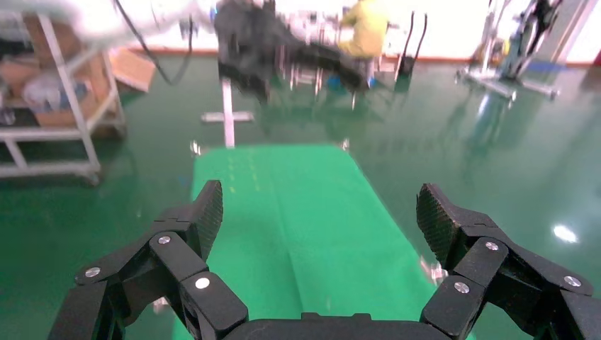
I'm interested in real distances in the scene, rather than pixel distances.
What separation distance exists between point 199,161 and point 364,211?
70.2cm

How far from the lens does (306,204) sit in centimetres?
105.8

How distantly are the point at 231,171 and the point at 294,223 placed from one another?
38.5cm

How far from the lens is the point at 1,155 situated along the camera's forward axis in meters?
2.419

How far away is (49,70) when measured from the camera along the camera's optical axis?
2.010m

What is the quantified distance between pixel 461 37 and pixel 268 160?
16.588 ft

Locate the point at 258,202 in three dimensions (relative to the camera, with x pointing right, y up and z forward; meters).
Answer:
(-0.152, -0.101, 1.062)

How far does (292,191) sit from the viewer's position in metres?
1.117

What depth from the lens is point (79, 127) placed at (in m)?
2.111

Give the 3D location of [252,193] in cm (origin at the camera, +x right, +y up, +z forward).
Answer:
(-17.9, -7.0, 111.2)

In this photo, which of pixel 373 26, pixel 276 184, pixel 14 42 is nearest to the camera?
pixel 276 184

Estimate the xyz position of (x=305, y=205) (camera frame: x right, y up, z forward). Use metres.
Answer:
(0.011, -0.108, 1.058)

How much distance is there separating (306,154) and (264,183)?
10.22 inches

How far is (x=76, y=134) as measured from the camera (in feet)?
6.992

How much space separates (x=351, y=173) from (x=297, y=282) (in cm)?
54.1

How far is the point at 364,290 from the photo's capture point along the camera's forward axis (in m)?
0.774

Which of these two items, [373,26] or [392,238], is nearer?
[392,238]

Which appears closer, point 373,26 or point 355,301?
point 355,301

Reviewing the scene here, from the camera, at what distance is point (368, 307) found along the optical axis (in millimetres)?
734

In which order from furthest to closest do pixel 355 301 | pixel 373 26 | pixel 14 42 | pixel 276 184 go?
pixel 373 26
pixel 14 42
pixel 276 184
pixel 355 301

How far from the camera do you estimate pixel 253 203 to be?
41.82 inches

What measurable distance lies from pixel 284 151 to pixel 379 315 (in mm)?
798
